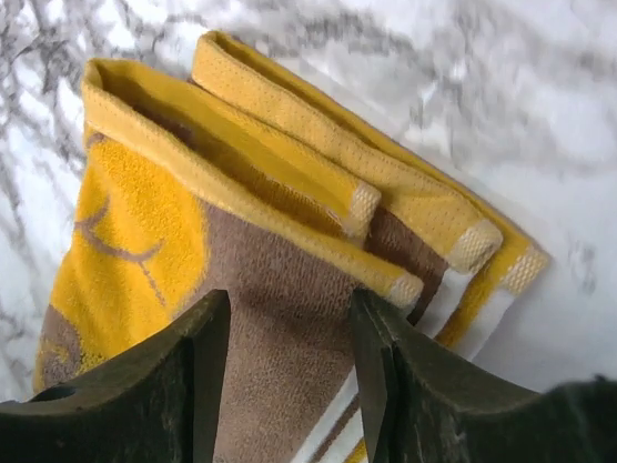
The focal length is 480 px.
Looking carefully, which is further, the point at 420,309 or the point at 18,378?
the point at 18,378

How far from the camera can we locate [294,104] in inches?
5.84

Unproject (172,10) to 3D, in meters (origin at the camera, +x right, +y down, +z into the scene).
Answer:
(-0.051, -0.082, 0.180)

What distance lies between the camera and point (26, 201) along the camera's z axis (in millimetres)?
256

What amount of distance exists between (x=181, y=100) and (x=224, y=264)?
58 mm

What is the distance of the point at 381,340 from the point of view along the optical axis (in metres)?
0.102

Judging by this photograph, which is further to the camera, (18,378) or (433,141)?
(18,378)

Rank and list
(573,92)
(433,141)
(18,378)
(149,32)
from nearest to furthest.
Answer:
(573,92), (433,141), (149,32), (18,378)

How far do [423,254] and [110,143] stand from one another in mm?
118

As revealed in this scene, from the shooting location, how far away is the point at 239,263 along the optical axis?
6.08 inches

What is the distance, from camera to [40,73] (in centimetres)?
23.1

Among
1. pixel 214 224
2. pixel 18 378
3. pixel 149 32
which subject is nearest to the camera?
pixel 214 224

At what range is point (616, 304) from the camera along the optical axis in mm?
118

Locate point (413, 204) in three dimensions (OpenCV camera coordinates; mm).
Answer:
(29, -7, 132)

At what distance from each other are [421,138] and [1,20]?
0.744 ft

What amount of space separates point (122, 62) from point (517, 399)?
0.165m

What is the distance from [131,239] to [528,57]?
0.473 feet

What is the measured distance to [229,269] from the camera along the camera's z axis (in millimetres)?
157

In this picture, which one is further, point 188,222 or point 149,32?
point 149,32

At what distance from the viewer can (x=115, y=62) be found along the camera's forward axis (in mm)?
173

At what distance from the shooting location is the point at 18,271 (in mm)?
274

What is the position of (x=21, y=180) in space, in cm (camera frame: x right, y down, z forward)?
(-15.2, -2.7, 25.6)

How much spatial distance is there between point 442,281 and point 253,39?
10.1 cm
